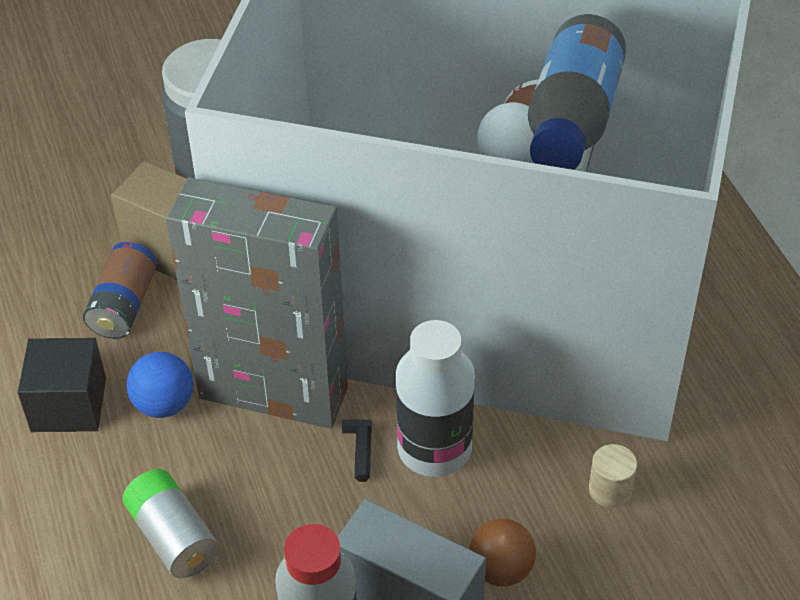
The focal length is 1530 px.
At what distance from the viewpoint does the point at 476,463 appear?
97.0 cm

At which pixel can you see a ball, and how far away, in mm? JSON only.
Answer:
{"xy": [506, 133], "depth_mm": 911}

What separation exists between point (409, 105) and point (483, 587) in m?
0.37

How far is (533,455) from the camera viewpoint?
0.97 meters

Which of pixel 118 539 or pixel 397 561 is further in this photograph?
pixel 118 539

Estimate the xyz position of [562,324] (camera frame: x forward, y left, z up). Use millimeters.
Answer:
(920, -98, -15)

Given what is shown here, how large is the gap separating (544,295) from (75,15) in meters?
0.56

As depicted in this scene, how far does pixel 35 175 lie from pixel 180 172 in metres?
0.15

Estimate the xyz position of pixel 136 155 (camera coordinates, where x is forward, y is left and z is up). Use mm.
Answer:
(1158, 200, 110)

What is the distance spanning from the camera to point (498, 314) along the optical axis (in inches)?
36.52

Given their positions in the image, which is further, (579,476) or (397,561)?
(579,476)

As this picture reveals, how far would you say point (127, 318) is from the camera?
1023mm

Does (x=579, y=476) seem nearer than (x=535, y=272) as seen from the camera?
No

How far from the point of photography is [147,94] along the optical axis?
1203mm

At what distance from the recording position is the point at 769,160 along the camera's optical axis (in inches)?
81.66

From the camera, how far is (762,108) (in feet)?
7.03

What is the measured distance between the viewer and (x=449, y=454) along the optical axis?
37.33 inches

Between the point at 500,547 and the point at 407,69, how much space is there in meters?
0.35
